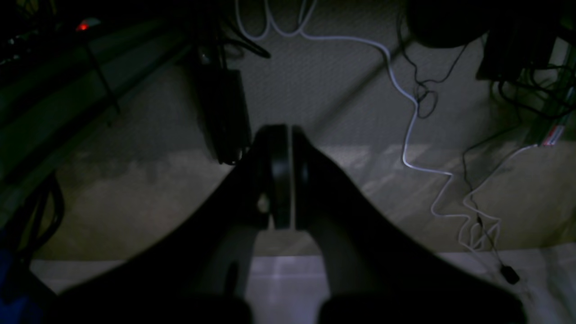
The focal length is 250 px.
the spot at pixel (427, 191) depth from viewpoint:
83.9 centimeters
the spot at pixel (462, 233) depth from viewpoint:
99.5 centimeters
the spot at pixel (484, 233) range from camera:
101.2 centimeters
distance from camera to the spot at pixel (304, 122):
65.0 centimeters
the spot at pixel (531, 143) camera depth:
74.3 centimeters
